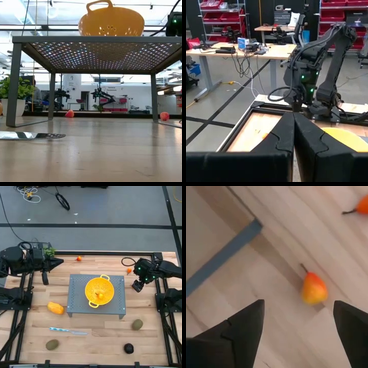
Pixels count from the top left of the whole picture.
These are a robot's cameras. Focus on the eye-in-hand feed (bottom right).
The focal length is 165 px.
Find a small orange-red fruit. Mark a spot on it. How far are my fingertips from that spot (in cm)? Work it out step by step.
Where the fingertips would meet: at (302, 306), depth ~ 10.9 cm
Small orange-red fruit: at (314, 287), depth ~ 18.6 cm
Ahead = object depth - fingertip depth = 18.6 - 10.9 = 7.7 cm
Right of the fingertips ~ 2.1 cm
Down from the fingertips ~ -0.8 cm
Straight-line distance = sqrt(ahead**2 + right**2 + down**2) = sqrt(7.7**2 + 2.1**2 + (-0.8)**2) = 8.0 cm
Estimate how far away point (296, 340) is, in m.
0.211
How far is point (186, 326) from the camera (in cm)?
22.0
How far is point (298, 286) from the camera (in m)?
0.207
